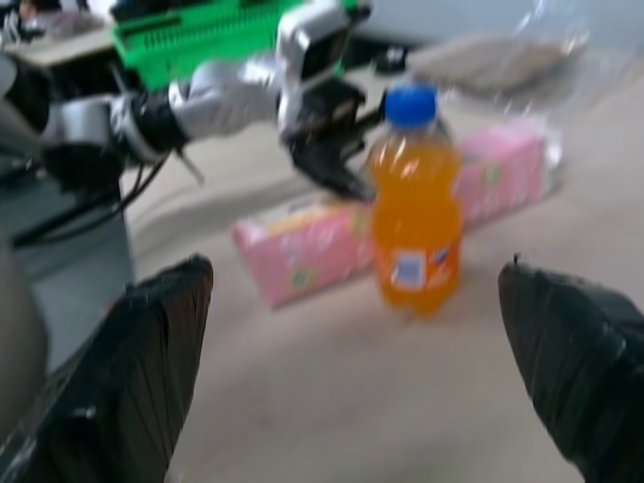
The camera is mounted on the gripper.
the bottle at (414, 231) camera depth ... 27.0 cm.
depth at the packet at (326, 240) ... 33.1 cm.
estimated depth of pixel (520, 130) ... 37.9 cm.
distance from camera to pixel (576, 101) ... 51.6 cm.
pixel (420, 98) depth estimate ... 23.6 cm.
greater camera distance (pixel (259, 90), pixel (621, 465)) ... Pixel (259, 90).
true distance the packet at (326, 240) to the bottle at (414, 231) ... 8.2 cm.
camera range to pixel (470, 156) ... 35.7 cm.
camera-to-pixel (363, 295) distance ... 32.5 cm.
